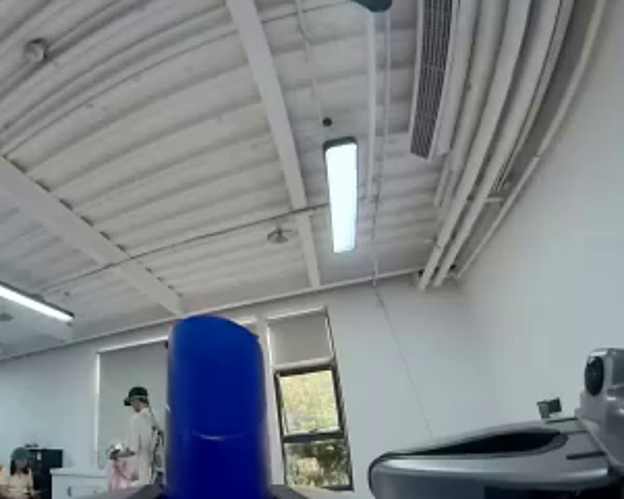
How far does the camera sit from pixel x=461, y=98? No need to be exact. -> Roughly 78 inches
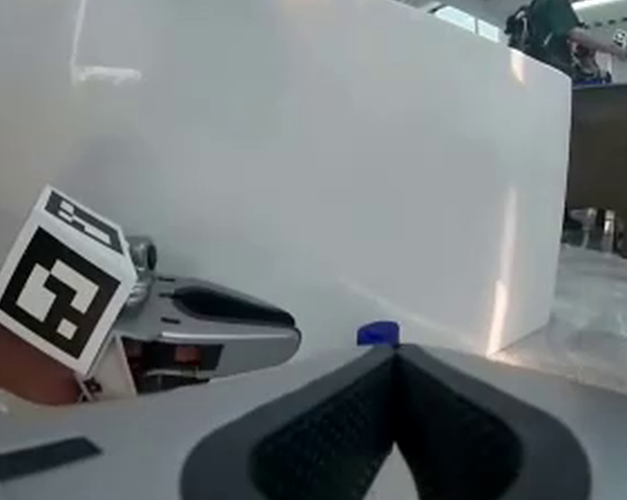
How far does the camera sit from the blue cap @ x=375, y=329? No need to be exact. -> Roughly 15 inches
